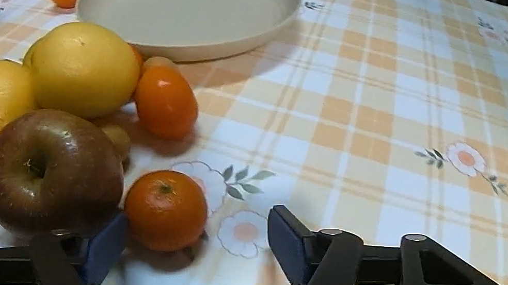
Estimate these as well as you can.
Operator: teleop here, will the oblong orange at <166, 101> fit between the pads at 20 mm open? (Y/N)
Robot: N
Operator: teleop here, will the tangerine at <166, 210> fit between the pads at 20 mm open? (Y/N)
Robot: N
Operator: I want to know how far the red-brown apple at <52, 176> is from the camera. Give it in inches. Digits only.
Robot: 5.6
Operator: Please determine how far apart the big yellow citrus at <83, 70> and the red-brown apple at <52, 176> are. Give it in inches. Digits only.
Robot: 2.8
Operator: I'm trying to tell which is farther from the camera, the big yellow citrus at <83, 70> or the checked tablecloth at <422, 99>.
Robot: checked tablecloth
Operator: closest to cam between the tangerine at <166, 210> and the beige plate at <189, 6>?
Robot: tangerine
